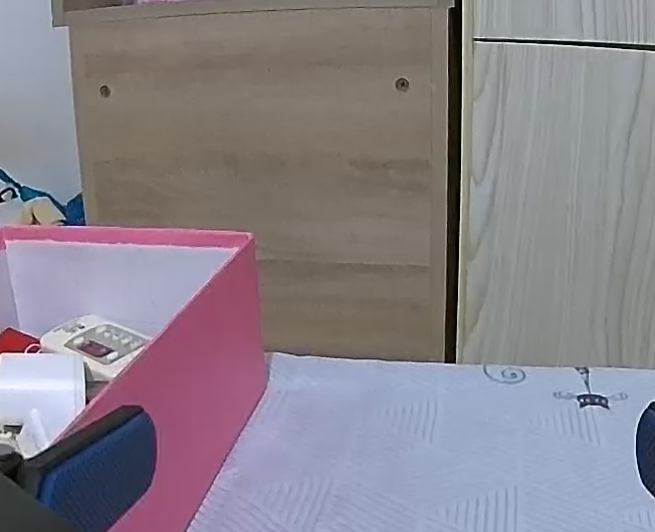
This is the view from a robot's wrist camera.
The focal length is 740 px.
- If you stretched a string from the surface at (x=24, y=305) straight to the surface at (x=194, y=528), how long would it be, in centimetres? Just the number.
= 24.8
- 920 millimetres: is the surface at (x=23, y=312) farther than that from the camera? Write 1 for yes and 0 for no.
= 0
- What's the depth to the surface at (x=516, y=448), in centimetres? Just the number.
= 41.2
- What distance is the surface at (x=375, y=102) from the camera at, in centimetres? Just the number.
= 76.7
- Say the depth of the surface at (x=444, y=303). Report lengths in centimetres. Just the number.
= 82.3
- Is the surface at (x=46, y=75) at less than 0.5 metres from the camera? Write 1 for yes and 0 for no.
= 0
